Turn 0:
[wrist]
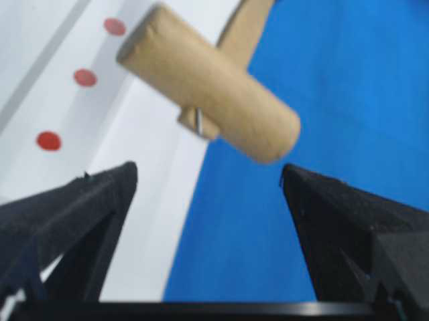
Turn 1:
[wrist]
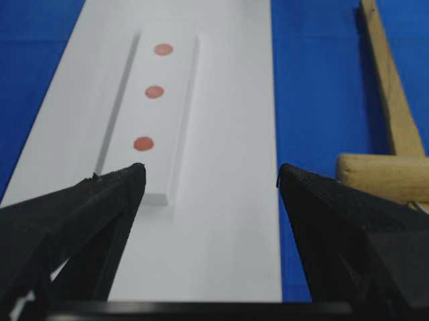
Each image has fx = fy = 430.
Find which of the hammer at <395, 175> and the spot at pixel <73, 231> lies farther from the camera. the hammer at <395, 175>
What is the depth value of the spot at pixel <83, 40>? 471 millimeters
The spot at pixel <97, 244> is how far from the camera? 136 millimeters
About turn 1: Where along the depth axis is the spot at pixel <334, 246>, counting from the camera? 109 millimeters
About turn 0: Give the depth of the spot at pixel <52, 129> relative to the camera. 301 millimeters
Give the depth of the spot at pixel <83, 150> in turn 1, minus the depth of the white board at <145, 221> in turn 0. 56 millimeters
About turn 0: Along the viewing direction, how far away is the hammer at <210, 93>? 157 millimeters
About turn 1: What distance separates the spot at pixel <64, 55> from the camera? 455 millimeters
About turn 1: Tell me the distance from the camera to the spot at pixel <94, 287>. 125 millimeters
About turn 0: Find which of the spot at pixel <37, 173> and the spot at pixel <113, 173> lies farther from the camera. the spot at pixel <37, 173>
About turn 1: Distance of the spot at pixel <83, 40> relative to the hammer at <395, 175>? 349 millimeters
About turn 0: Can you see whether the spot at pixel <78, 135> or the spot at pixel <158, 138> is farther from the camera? the spot at pixel <158, 138>
